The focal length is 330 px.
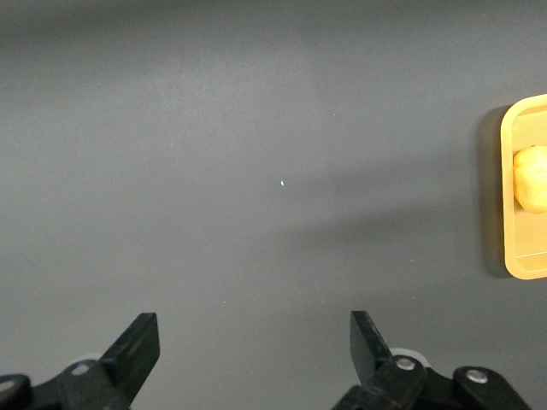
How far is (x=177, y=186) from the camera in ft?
1.619

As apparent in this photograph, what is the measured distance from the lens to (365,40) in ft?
1.443

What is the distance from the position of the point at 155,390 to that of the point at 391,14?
701mm

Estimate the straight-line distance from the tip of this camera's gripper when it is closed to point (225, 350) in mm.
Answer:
441

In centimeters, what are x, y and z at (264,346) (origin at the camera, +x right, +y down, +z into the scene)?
(-2.0, 23.2, 55.7)

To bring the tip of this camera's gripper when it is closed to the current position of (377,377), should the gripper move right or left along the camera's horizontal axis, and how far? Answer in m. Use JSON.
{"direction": "right", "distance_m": 0.042}

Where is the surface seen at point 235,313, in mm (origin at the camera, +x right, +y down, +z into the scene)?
(-67, 173, 543)

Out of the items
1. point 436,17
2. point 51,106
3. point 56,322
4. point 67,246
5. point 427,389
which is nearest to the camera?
point 427,389

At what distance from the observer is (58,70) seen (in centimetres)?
45.7

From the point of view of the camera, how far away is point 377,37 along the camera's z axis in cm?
43.8

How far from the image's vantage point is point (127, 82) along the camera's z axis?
459mm

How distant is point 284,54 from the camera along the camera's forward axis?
0.446 meters

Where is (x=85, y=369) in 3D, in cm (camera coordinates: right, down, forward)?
(-6.1, 5.1, 10.5)

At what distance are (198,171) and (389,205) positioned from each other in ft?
0.942

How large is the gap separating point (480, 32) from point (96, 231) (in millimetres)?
618

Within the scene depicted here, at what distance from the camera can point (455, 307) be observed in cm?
53.1

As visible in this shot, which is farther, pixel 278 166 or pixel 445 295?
pixel 445 295

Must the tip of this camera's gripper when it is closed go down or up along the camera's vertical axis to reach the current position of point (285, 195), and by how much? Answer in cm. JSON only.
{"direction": "up", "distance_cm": 8.2}

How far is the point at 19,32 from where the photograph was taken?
447 millimetres

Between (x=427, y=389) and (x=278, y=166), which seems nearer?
(x=427, y=389)

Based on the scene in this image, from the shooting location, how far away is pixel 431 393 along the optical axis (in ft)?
0.325

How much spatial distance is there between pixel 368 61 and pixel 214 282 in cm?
39.8

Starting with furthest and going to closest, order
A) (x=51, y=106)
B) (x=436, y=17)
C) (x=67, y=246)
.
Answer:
(x=67, y=246) → (x=51, y=106) → (x=436, y=17)

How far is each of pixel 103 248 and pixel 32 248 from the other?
0.116 m

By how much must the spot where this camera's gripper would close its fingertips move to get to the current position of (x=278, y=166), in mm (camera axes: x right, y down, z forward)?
(13, -123, 319)

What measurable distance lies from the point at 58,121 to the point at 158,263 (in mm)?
253

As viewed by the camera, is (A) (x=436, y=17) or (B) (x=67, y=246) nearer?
(A) (x=436, y=17)
